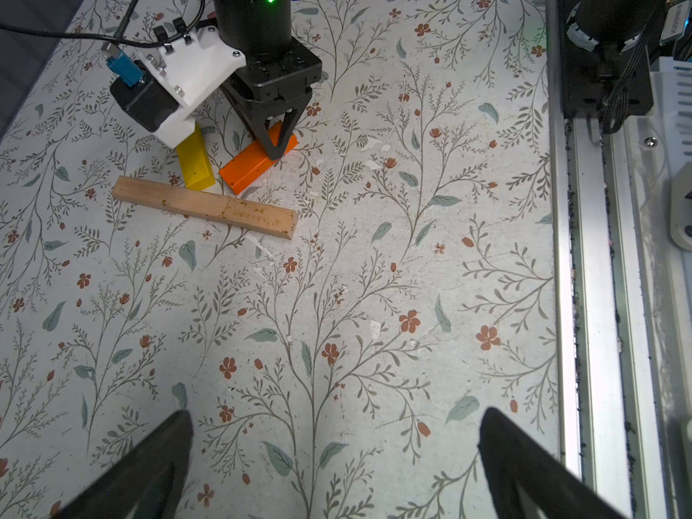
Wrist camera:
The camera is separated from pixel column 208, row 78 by 21.6 cm.
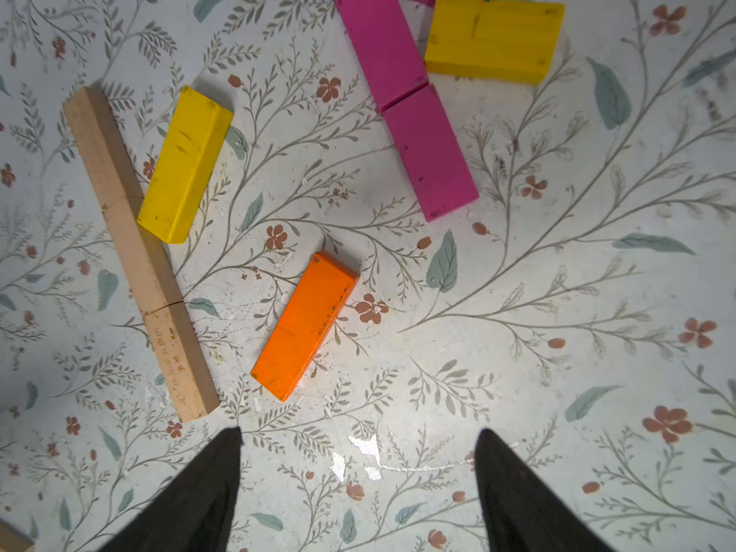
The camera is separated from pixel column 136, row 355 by 23.7 cm.
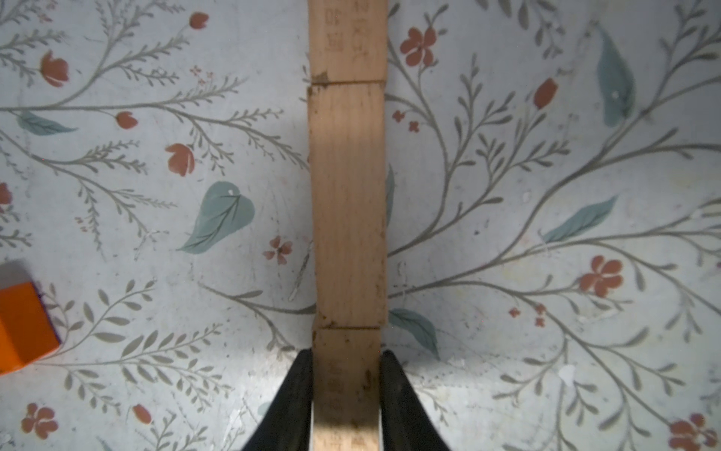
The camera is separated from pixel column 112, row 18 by 9.4 cm.
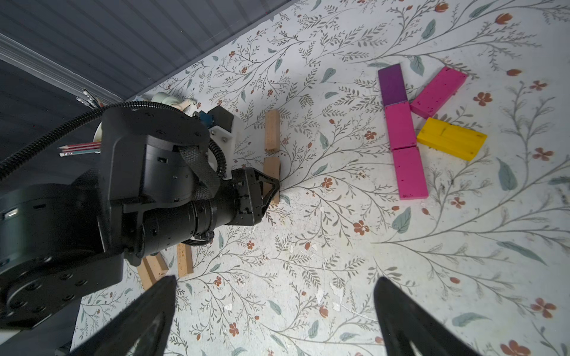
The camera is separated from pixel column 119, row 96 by 75.7 cm.
